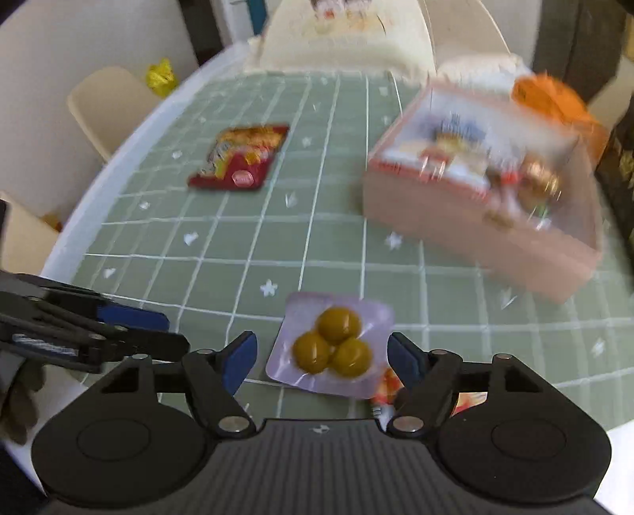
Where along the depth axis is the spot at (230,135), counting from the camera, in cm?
Around 34.8 centimetres.
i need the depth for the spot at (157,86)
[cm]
Around 184.7 centimetres.
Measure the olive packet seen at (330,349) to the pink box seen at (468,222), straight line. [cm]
Around 13.3 centimetres.
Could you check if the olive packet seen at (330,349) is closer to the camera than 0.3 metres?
Yes.
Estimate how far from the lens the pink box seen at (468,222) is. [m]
Around 0.195 metres.
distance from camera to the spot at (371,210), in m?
Around 0.249 metres.
